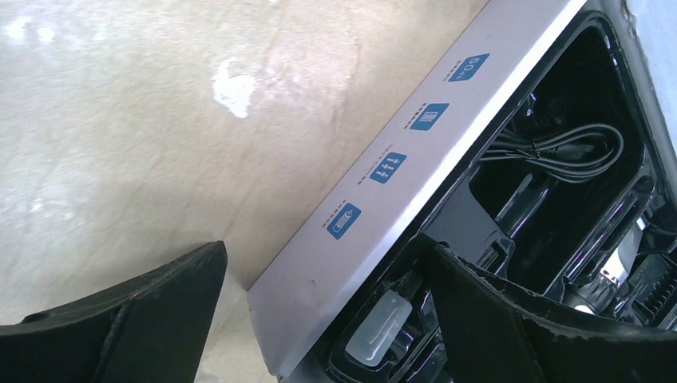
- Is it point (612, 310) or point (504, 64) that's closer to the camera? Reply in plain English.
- Point (504, 64) is closer to the camera.
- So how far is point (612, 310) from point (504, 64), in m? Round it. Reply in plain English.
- About 0.17 meters.
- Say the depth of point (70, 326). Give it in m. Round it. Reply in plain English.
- Estimated at 0.06 meters.
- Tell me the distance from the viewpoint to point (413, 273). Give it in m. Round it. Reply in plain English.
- Depth: 0.14 meters.
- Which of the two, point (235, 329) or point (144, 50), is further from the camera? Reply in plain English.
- Point (235, 329) is farther.
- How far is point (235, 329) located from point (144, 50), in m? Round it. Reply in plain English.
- approx 0.13 meters
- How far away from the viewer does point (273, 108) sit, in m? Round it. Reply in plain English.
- Roughly 0.15 meters from the viewpoint.
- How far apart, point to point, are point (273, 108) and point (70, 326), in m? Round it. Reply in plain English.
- The distance is about 0.11 meters.
